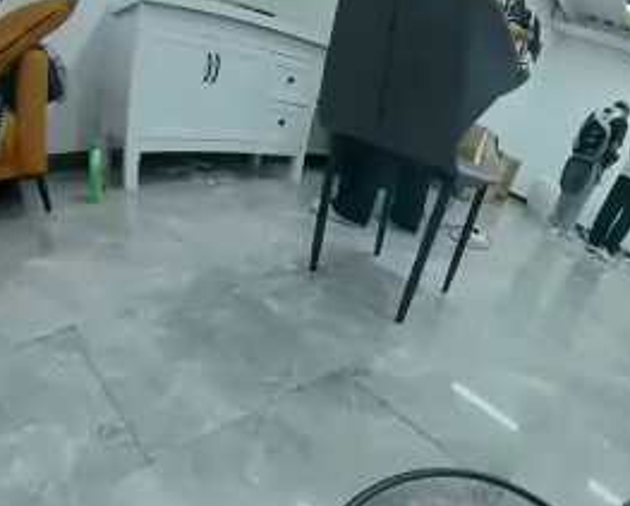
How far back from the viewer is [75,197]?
4.599 feet

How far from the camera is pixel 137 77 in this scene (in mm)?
1418

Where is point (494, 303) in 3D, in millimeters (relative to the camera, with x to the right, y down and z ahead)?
(637, 156, 1190)

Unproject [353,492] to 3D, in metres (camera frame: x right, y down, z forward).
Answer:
(0.045, 0.342, 0.444)

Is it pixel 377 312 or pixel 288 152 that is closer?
pixel 377 312

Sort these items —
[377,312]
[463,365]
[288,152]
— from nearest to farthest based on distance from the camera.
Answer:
[463,365]
[377,312]
[288,152]

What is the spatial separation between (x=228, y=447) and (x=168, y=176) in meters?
1.599

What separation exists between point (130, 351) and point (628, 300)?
8.530ft

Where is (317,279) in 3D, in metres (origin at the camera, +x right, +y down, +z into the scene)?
(0.006, 0.075, 1.069)

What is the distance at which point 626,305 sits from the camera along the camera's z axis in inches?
66.87

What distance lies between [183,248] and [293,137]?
1142mm

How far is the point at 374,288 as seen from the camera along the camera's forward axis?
3.565 ft

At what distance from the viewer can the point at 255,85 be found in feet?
5.790

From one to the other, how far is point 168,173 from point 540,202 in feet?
13.350

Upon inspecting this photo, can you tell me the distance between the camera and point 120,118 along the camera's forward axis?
5.084 ft

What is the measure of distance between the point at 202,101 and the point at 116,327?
4.014 ft

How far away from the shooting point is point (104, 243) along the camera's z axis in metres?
1.068

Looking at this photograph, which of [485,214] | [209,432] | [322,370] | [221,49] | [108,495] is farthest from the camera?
[485,214]

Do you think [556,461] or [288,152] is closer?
[556,461]

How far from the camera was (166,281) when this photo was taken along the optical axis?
91.7 centimetres

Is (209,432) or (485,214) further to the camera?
(485,214)

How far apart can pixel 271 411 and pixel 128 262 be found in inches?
25.13

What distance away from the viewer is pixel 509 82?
0.655m
